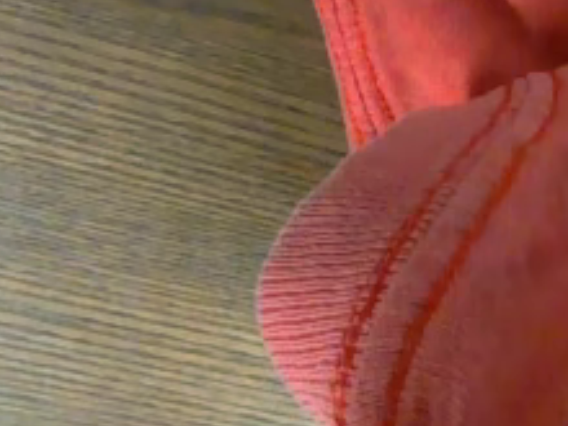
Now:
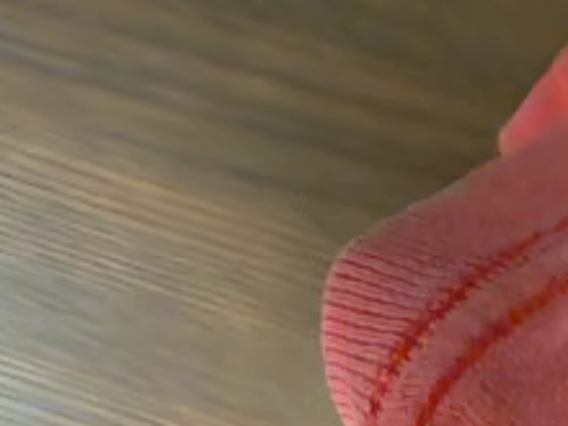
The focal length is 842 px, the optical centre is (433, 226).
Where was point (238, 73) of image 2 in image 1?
out of view
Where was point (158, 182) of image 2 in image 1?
out of view
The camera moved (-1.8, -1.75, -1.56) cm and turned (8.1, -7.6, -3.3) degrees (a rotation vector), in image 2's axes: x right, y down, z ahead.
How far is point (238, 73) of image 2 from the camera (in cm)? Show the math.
Same point in image 1: out of view, so can't triangulate
Depth: about 17.5 cm
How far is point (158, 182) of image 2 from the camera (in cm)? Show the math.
Same point in image 1: out of view, so can't triangulate
Depth: about 17.6 cm
